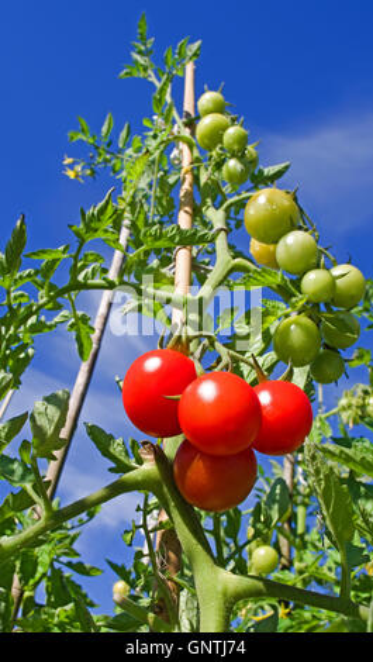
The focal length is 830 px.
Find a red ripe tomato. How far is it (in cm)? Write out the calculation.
Position in the image: (155, 389)
Edge pixels: (145, 433), (168, 350)
Span in the image = sqrt((168 - 145)^2 + (433 - 350)^2) = 86 px
True span ≈ 6.1 cm
Depth = focal length * true span / span in the image = 830 * 6.1 / 86 = 58.9 cm
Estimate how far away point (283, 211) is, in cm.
75.0
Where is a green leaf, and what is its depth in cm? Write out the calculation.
Position in the image: (330, 495)
Edge pixels: (308, 440), (346, 541)
Span in the image = sqrt((346 - 308)^2 + (541 - 440)^2) = 108 px
True span ≈ 7.2 cm
Depth = focal length * true span / span in the image = 830 * 7.2 / 108 = 55.3 cm
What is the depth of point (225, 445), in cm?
55.4
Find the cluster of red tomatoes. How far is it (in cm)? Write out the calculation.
Position in the image: (214, 423)
Edge pixels: (123, 383), (292, 451)
Span in the image = sqrt((292 - 123)^2 + (451 - 383)^2) = 182 px
True span ≈ 12.5 cm
Depth = focal length * true span / span in the image = 830 * 12.5 / 182 = 57.0 cm
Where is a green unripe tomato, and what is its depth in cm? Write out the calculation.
Position in the image: (270, 214)
Edge pixels: (252, 235), (289, 195)
Span in the image = sqrt((289 - 252)^2 + (235 - 195)^2) = 54 px
True span ≈ 5.0 cm
Depth = focal length * true span / span in the image = 830 * 5.0 / 54 = 76.9 cm
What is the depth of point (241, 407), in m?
0.555
